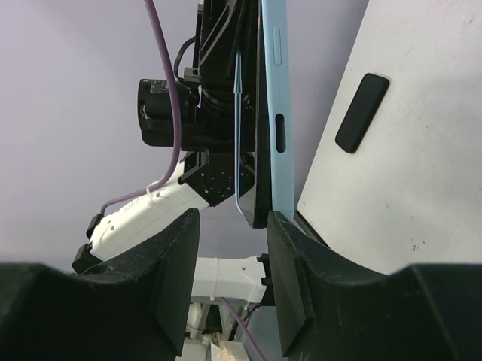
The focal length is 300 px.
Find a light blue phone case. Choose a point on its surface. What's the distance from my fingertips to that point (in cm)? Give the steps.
Where the fingertips would meet: pixel (233, 216), depth ≈ 14.9 cm
Light blue phone case: pixel (275, 33), depth ≈ 14.5 cm
Forward = object depth - fingertip depth = 14.5 - 14.9 = -0.4 cm
Right of the fingertips ≈ 2.1 cm
Down from the fingertips ≈ -9.1 cm
Distance = √(forward² + right² + down²) = √((-0.4)² + 2.1² + (-9.1)²) = 9.3 cm
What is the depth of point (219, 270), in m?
0.494
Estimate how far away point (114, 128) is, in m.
0.669
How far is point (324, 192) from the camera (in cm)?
65.3
